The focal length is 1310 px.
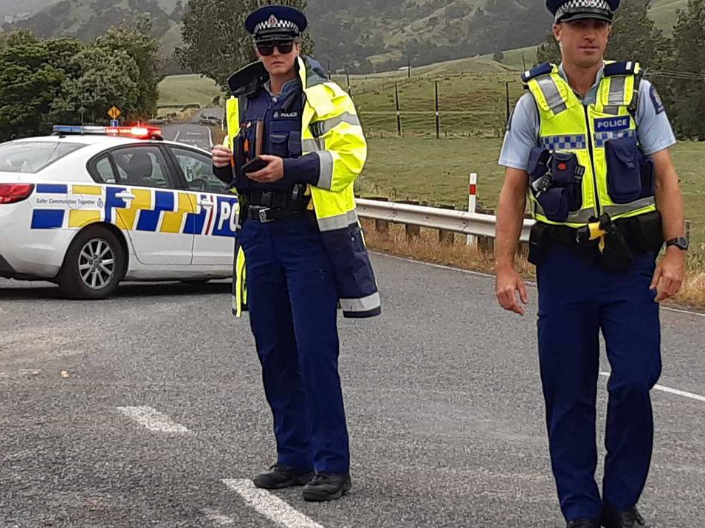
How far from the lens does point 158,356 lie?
8736 millimetres

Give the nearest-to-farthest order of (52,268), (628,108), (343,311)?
1. (628,108)
2. (343,311)
3. (52,268)

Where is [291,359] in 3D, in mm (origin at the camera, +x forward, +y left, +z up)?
(5499, 251, -397)

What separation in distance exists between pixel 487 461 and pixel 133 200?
6.55 meters

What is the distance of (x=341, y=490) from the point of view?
5.28 m

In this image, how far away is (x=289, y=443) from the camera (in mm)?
5470

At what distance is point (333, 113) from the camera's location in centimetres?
529

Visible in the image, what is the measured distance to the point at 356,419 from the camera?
271 inches

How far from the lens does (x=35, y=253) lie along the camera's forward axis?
11.2 metres

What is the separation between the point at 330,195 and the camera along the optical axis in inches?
206

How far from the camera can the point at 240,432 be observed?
6.46m

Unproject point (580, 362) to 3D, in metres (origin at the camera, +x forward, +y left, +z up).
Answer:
(4.62, -0.81, -0.35)

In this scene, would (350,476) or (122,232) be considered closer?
(350,476)

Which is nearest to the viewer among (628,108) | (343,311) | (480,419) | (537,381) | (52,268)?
(628,108)

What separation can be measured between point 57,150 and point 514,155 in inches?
309

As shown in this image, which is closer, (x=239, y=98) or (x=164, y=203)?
(x=239, y=98)

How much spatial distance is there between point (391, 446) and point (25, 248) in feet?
19.2

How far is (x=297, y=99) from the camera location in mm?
5380

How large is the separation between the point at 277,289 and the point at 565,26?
163 cm

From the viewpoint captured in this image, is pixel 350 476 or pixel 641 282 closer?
pixel 641 282

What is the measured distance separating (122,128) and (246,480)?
24.5 ft

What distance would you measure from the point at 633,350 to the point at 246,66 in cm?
213

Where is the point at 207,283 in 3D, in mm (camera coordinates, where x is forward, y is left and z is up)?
(13587, 1495, -199)
